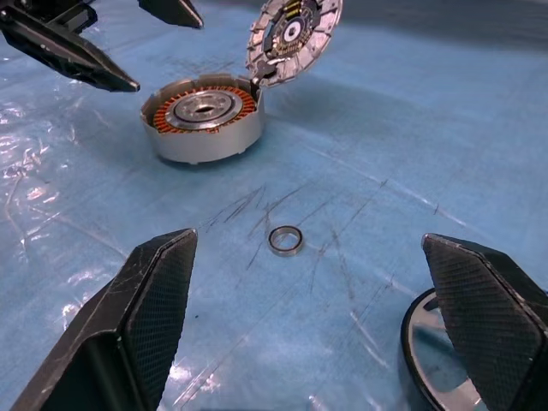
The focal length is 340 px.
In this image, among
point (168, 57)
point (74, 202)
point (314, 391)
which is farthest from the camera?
point (168, 57)

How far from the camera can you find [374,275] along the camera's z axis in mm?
173

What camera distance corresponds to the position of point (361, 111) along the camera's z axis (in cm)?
28.1

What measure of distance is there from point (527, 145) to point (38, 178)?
1.191ft

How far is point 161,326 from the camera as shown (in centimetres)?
7.5

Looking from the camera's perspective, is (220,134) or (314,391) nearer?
(314,391)

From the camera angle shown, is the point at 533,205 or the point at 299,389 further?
the point at 533,205

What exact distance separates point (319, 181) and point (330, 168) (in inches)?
0.58

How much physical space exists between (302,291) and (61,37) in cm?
18.9

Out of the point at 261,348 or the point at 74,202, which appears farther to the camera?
the point at 74,202

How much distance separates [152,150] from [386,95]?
0.206m

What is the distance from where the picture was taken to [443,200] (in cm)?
20.3

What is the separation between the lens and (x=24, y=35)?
18.2 centimetres

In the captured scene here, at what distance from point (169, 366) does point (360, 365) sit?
0.094 m

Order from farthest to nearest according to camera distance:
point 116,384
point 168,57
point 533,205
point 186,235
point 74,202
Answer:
point 168,57
point 74,202
point 533,205
point 186,235
point 116,384

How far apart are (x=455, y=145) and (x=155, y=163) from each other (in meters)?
0.221

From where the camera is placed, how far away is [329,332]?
0.155 meters

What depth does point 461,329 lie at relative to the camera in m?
0.084

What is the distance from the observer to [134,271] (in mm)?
73

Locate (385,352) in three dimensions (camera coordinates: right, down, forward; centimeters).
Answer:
(5.0, 6.3, 14.6)

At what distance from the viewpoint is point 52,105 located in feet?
1.144

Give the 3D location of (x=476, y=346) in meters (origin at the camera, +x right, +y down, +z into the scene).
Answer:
(0.048, 0.032, 0.078)

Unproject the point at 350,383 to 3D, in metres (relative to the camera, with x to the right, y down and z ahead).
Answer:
(0.033, 0.073, 0.139)
